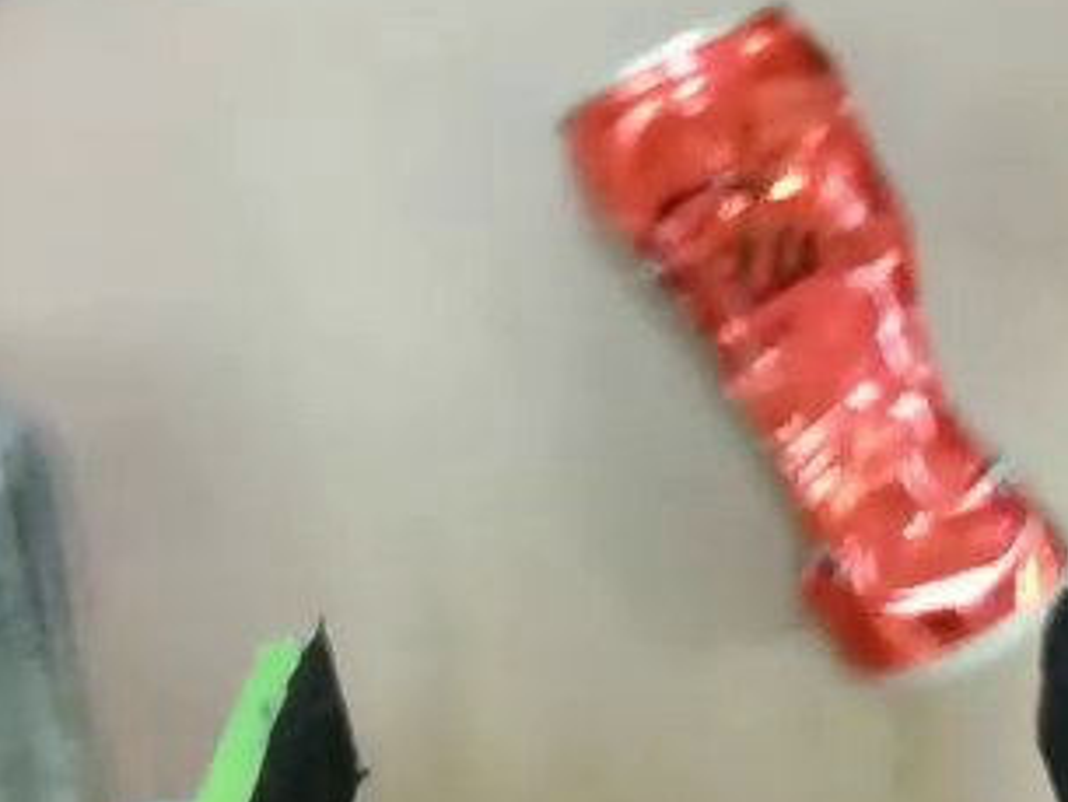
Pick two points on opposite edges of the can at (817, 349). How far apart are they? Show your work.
Real span ≈ 12.0 cm
Edge pixels: (666, 46), (968, 650)
Apparent span = sqrt((968 - 666)^2 + (650 - 46)^2) = 675 px
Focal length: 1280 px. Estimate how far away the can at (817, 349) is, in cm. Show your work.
Distance = focal length * real span / apparent span = 1280 * 12.0 / 675 = 22.8 cm
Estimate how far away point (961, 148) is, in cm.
27.4
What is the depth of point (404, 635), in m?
0.251
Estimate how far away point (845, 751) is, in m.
0.259
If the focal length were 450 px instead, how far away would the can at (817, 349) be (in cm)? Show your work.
Distance = focal length * real span / apparent span = 450 * 12.0 / 675 = 8.0 cm
